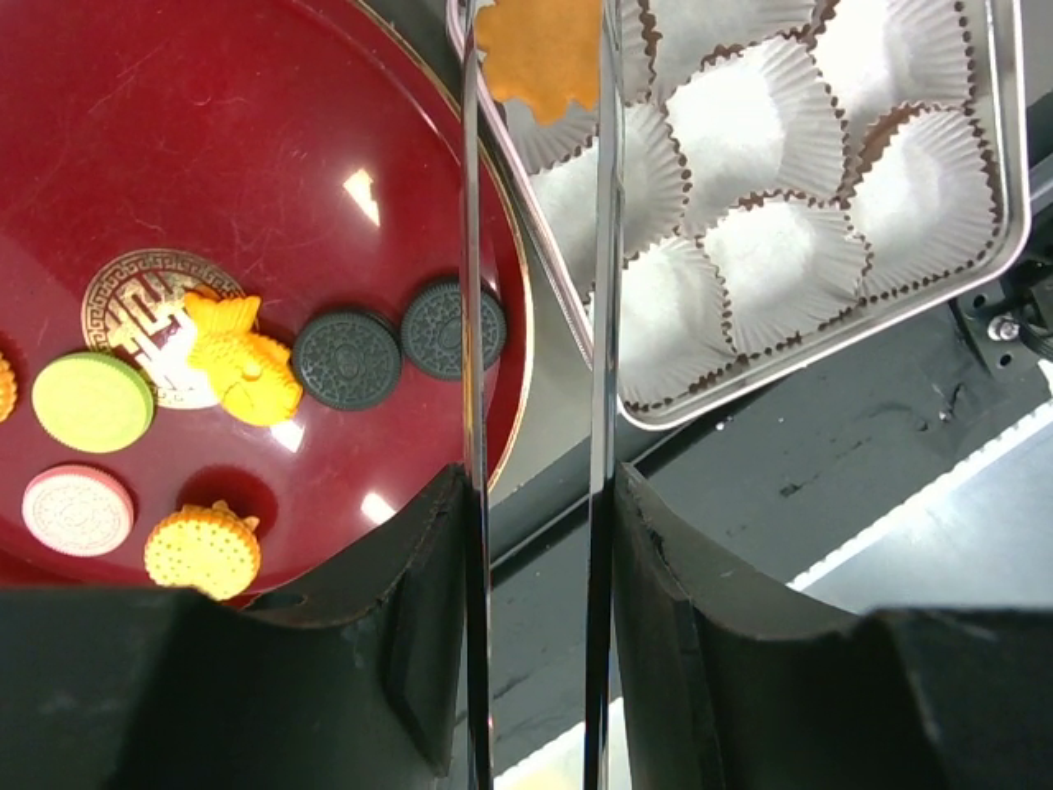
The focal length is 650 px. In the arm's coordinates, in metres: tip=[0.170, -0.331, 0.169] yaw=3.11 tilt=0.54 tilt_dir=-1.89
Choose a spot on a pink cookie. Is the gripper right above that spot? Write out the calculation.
Pink cookie: at (78, 511)
Spot straight below the gripper: (487, 331)
Gap right in the picture ≈ -0.188 m
Gap up in the picture ≈ -0.077 m
Picture right, in the arm's axes = (cos(yaw), sin(yaw)) = (cos(3.11), sin(3.11)) = (-1.000, 0.032)
Picture up, in the arm's axes = (-sin(yaw), cos(yaw)) = (-0.032, -1.000)
Move = gap right × picture right + gap up × picture up = -0.188 × (-1.000, 0.032) + (-0.077) × (-0.032, -1.000) = (0.190, 0.071) m
Target = tip + move = (0.170, -0.331) + (0.190, 0.071) = (0.360, -0.260) m
Length of the move = √(0.190² + 0.071²) = 0.203 m
Lined up (within 0.02 m)? 0.203 ≥ 0.02, so no
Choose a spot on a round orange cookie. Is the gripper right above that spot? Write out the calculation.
Round orange cookie: at (203, 547)
Spot straight below the gripper: (487, 331)
Gap right in the picture ≈ -0.130 m
Gap up in the picture ≈ -0.090 m
Picture right, in the arm's axes = (cos(yaw), sin(yaw)) = (cos(3.11), sin(3.11)) = (-1.000, 0.032)
Picture up, in the arm's axes = (-sin(yaw), cos(yaw)) = (-0.032, -1.000)
Move = gap right × picture right + gap up × picture up = -0.130 × (-1.000, 0.032) + (-0.090) × (-0.032, -1.000) = (0.133, 0.086) m
Target = tip + move = (0.170, -0.331) + (0.133, 0.086) = (0.303, -0.245) m
Length of the move = √(0.133² + 0.086²) = 0.158 m
Lined up (within 0.02 m)? 0.158 ≥ 0.02, so no
